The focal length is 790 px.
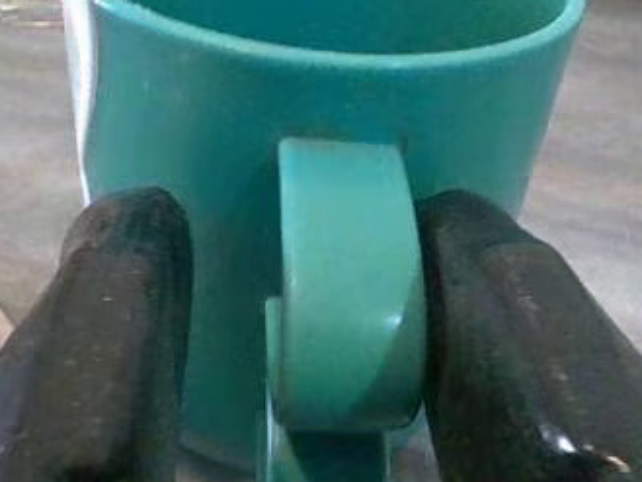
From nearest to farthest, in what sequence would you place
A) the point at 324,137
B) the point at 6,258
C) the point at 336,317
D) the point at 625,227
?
the point at 336,317, the point at 324,137, the point at 6,258, the point at 625,227

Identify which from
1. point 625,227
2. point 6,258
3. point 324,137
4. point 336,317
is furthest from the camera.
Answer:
point 625,227

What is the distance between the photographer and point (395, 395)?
3.11 inches

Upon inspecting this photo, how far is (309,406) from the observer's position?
0.262 feet

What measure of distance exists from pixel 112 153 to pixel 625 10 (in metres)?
0.376

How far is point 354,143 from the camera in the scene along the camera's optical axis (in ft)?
0.316

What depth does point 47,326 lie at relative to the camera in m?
0.066

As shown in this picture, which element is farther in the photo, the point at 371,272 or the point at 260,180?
the point at 260,180

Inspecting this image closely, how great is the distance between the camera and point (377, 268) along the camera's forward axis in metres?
0.080

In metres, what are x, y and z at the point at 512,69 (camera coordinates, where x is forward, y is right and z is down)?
(0.104, 0.025, -0.023)

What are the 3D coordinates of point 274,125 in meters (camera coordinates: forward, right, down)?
(0.098, -0.006, -0.014)

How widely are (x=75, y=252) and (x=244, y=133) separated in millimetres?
29

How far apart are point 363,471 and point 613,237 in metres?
0.173

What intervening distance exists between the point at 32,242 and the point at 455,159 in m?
0.142

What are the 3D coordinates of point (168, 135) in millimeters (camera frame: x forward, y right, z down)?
(106, -21, -14)

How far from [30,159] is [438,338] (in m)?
0.201

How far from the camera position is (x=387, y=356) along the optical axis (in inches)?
3.04

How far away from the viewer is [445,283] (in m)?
0.078

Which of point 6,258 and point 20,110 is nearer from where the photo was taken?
point 6,258

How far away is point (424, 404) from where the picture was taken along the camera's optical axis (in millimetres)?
85

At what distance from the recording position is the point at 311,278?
79 mm

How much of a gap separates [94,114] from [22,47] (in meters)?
0.227

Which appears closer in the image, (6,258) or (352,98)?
(352,98)
